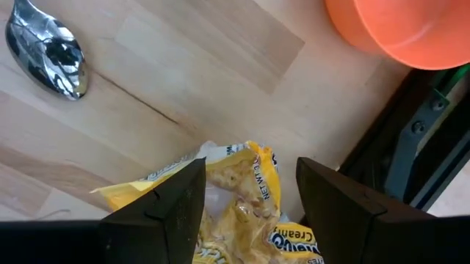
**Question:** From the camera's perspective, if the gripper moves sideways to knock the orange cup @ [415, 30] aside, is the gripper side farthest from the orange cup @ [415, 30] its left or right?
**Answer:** left

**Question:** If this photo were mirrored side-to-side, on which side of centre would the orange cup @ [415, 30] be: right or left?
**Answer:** left

